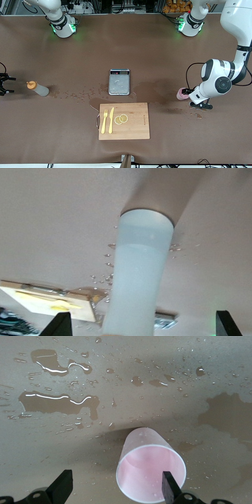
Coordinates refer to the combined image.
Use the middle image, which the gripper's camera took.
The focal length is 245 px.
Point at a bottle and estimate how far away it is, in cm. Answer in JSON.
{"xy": [138, 281], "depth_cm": 25.7}
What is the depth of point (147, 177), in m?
0.24
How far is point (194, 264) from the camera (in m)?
0.41
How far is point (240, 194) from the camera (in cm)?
25.0
